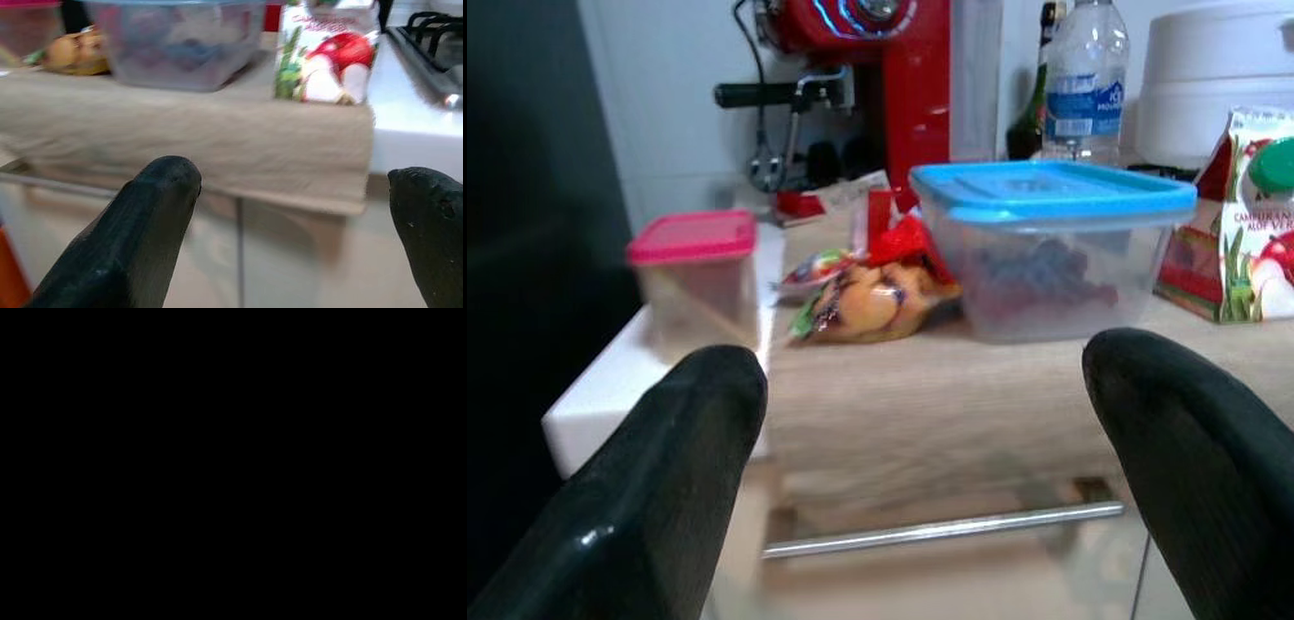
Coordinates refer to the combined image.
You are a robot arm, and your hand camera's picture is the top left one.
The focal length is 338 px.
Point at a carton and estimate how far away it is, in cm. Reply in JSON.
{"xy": [327, 27], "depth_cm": 24.9}
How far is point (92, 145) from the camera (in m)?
0.30
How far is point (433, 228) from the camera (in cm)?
7.8
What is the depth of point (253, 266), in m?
0.35
